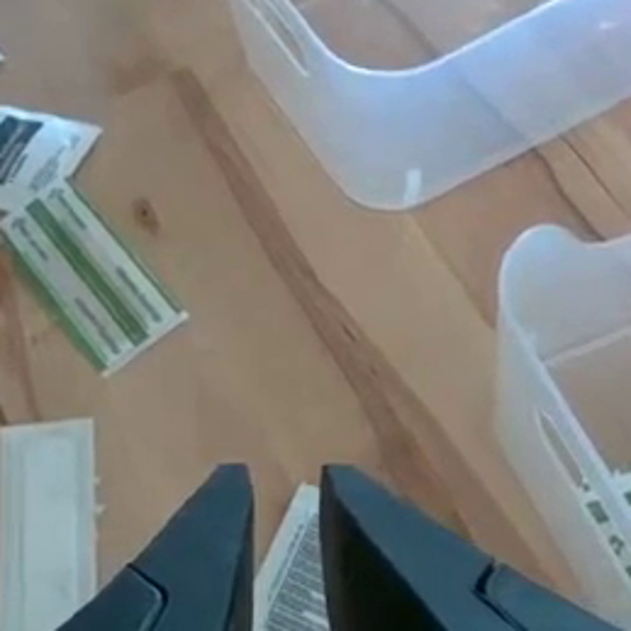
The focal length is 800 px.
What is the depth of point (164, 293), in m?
0.307
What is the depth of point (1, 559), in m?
0.272
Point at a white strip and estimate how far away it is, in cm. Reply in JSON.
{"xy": [47, 573], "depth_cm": 26.8}
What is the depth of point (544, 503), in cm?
24.7
